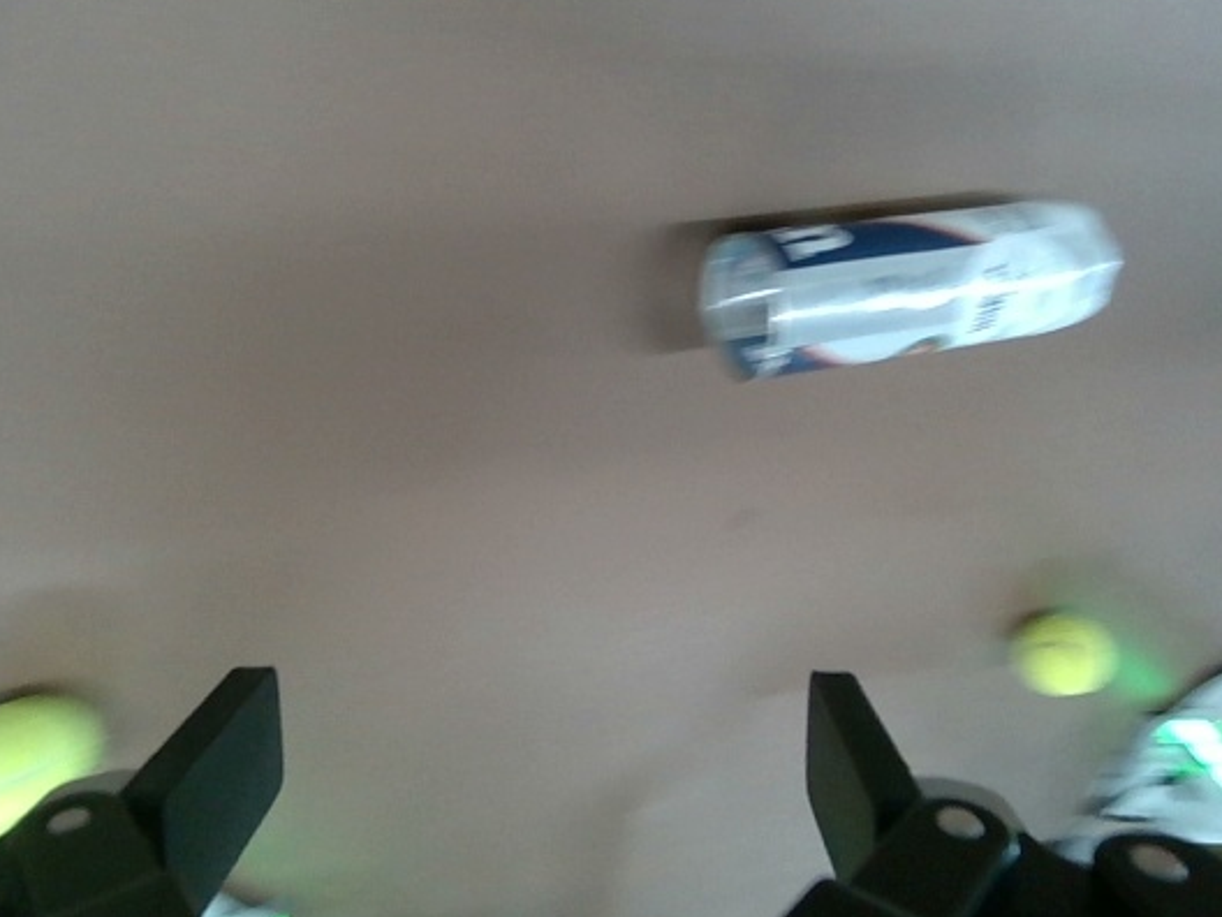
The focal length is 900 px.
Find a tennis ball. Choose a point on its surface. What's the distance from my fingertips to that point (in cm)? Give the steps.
Where the fingertips would meet: at (543, 722), depth ~ 16.4 cm
Tennis ball: at (1063, 651), depth ~ 72.6 cm
Ahead = object depth - fingertip depth = 72.6 - 16.4 = 56.2 cm
Right of the fingertips ~ 38.9 cm
Down from the fingertips ~ 15.7 cm
Distance = sqrt(ahead**2 + right**2 + down**2) = sqrt(56.2**2 + 38.9**2 + 15.7**2) = 70.1 cm
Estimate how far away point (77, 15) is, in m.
0.33
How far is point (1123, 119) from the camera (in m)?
0.52
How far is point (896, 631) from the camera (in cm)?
70.5
